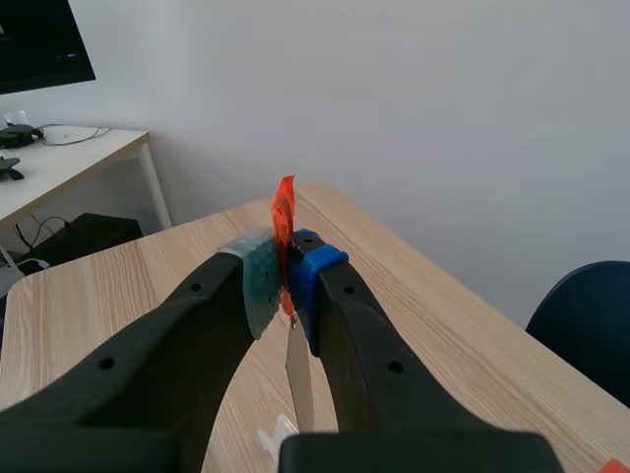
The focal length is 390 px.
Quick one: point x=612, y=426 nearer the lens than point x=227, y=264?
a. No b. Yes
a
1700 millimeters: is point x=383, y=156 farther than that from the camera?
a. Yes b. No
b
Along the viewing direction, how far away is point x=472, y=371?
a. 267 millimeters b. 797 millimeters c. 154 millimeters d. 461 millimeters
d
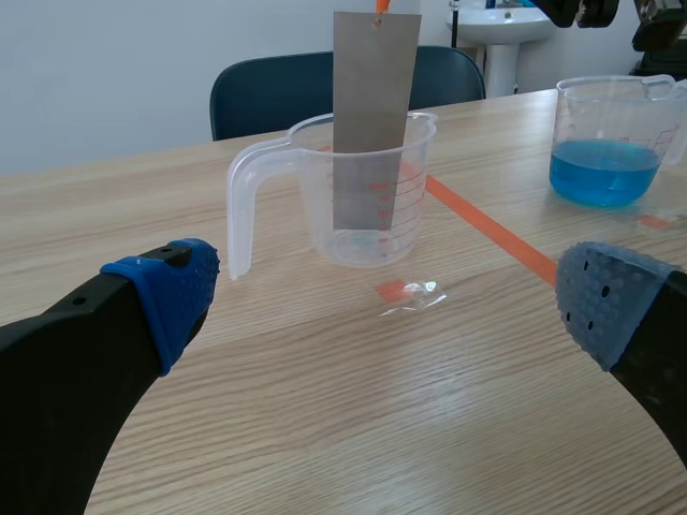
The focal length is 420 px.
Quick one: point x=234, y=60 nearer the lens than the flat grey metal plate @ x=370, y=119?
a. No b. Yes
a
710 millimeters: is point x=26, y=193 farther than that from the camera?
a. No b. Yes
a
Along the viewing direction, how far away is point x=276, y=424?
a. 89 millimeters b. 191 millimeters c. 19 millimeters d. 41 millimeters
b
